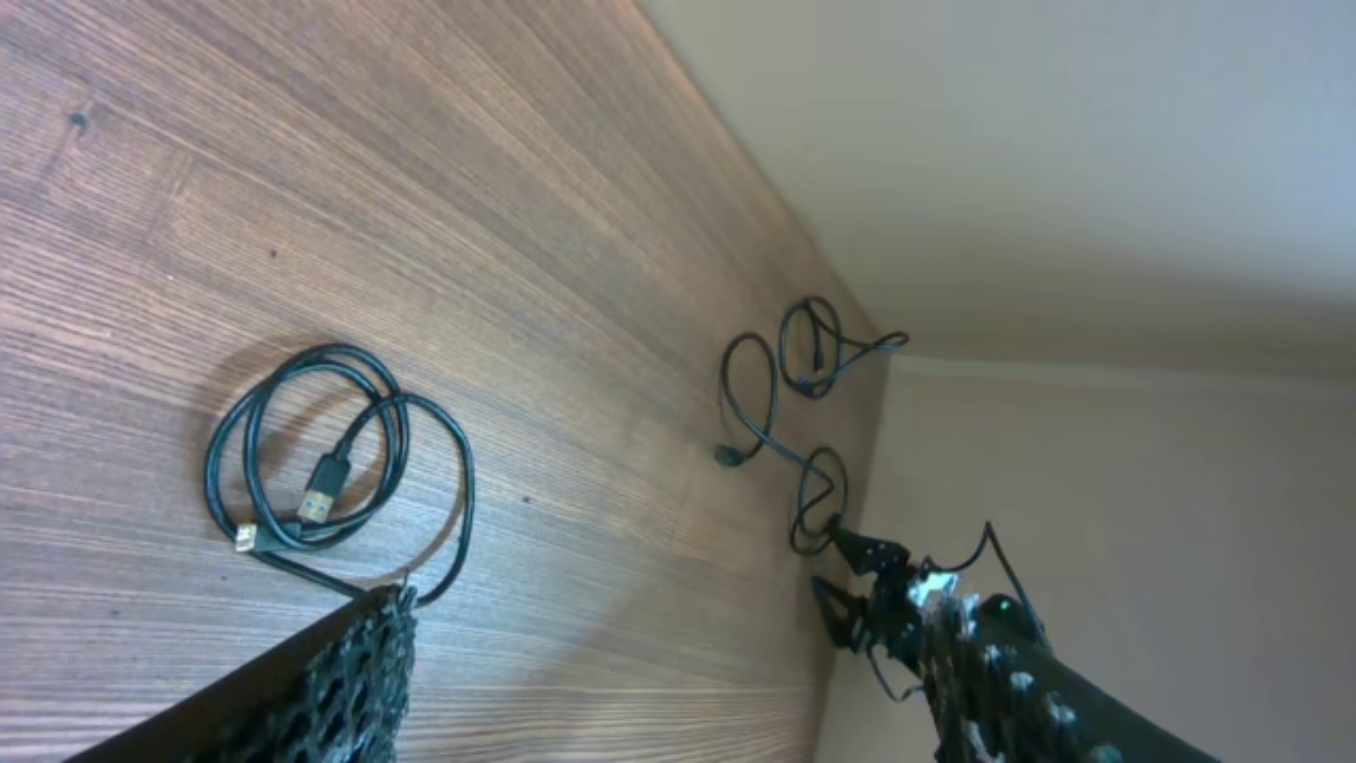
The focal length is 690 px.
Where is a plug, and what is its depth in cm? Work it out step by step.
Position in the image: (331, 469)
Edge pixels: (307, 519), (339, 457)
Size in pixels = √((339 - 307)² + (519 - 457)²) = 70 px
Real size ≈ 3.2 cm
Distance from the camera = focal length · real size / size in pixels = 690 · 3.2 / 70 = 31.5 cm
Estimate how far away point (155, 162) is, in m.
0.28
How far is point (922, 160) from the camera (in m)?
0.62
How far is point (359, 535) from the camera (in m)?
0.37
